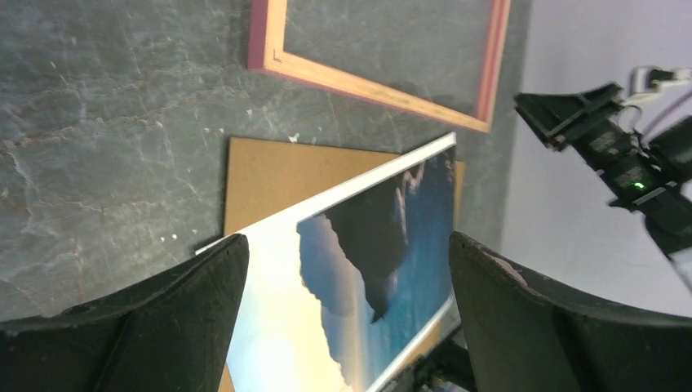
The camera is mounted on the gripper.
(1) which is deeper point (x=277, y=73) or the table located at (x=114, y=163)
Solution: point (x=277, y=73)
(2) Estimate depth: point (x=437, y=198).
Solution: 0.500 m
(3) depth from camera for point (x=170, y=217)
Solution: 0.226 m
